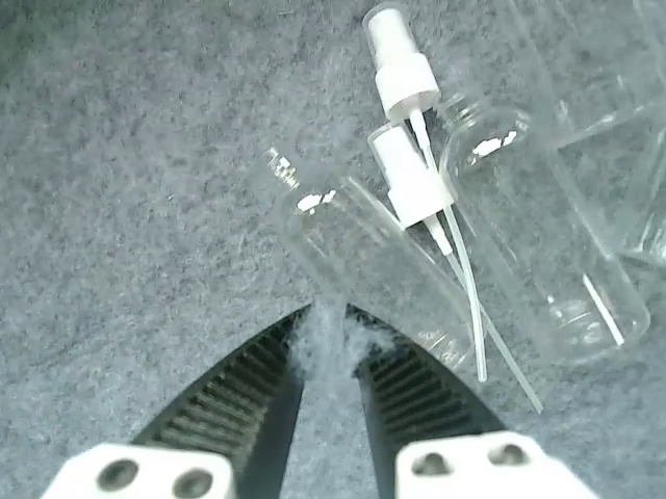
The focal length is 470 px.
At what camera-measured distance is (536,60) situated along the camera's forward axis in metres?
0.195

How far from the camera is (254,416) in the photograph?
0.092 metres

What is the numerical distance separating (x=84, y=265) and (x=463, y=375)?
198mm

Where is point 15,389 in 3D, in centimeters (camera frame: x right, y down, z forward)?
(-17.9, 7.9, 26.4)

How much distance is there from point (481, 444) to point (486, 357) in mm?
143

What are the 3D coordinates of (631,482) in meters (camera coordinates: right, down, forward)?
(0.132, 0.104, 0.207)

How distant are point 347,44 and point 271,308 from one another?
4.99 inches

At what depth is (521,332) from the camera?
0.208 metres

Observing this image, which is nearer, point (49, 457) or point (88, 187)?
point (88, 187)

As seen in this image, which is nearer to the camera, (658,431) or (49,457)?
(658,431)

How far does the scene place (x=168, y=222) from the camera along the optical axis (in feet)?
0.768

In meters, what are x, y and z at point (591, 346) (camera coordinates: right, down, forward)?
(0.111, 0.042, 0.204)

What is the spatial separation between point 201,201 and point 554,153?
0.528 feet

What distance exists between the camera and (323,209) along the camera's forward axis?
0.717 feet

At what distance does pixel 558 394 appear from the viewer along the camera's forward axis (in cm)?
20.9

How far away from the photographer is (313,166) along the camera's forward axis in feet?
0.712

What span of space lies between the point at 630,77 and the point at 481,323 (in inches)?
4.63

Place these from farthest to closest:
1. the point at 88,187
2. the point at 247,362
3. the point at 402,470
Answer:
the point at 88,187
the point at 247,362
the point at 402,470

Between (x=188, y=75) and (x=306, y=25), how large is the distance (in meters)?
0.061

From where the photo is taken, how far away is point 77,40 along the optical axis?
233 millimetres

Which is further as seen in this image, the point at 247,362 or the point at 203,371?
the point at 203,371

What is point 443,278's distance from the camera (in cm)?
21.2

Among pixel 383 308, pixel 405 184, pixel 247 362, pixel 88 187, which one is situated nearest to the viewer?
pixel 247 362
